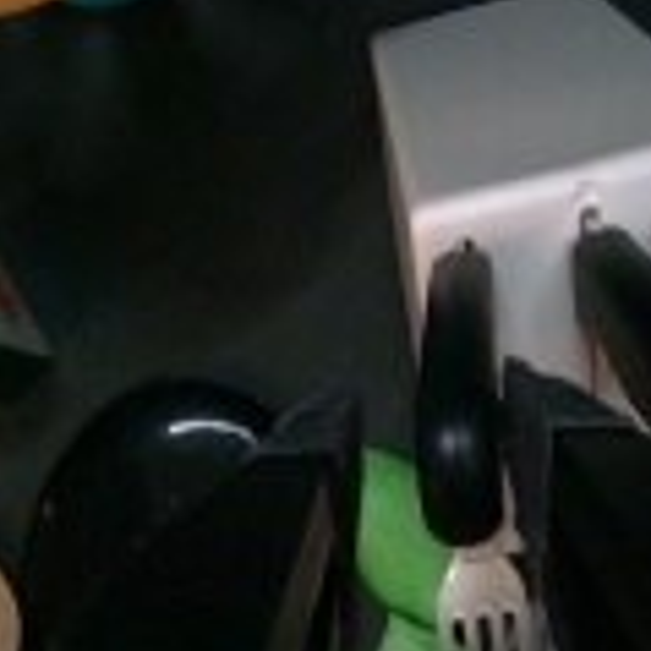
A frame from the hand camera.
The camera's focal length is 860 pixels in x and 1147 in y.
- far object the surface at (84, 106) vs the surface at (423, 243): surface at (84, 106)
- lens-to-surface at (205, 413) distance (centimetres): 29.3
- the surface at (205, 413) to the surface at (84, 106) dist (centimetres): 9.7
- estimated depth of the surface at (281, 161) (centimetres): 30.6
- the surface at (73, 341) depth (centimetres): 30.8
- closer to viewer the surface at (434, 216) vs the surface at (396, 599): surface at (434, 216)
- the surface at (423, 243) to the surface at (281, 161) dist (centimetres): 15.2
